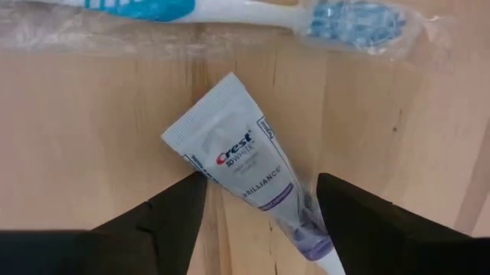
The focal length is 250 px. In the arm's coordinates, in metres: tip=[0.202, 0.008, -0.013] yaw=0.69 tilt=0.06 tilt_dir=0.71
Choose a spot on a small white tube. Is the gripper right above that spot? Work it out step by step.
Small white tube: pixel (246, 179)
Spot straight below the gripper: (267, 180)
Offset right in the picture ≈ -0.010 m
Offset up in the picture ≈ 0.010 m
Picture right, in the arm's axes = (cos(yaw), sin(yaw)) = (cos(0.69), sin(0.69)) = (0.771, 0.637)
Picture up, in the arm's axes = (-sin(yaw), cos(yaw)) = (-0.637, 0.771)
Move = offset right × picture right + offset up × picture up = -0.010 × (0.771, 0.637) + 0.010 × (-0.637, 0.771) = (-0.014, 0.001) m
New position = tip + move = (0.202, 0.008) + (-0.014, 0.001) = (0.188, 0.009) m
Distance to move = √((-0.014)² + 0.001²) = 0.014 m
Lined up (within 0.02 m)? 0.014 < 0.02, so yes
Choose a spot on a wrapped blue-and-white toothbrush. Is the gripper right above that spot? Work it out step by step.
Wrapped blue-and-white toothbrush: pixel (229, 11)
Spot straight below the gripper: (267, 180)
Offset right in the picture ≈ -0.015 m
Offset up in the picture ≈ 0.067 m
Picture right, in the arm's axes = (cos(yaw), sin(yaw)) = (cos(0.69), sin(0.69)) = (0.771, 0.637)
Picture up, in the arm's axes = (-sin(yaw), cos(yaw)) = (-0.637, 0.771)
Move = offset right × picture right + offset up × picture up = -0.015 × (0.771, 0.637) + 0.067 × (-0.637, 0.771) = (-0.054, 0.042) m
New position = tip + move = (0.202, 0.008) + (-0.054, 0.042) = (0.148, 0.050) m
Distance to move = √((-0.054)² + 0.042²) = 0.068 m
Lined up (within 0.02 m)? 0.068 ≥ 0.02, so no
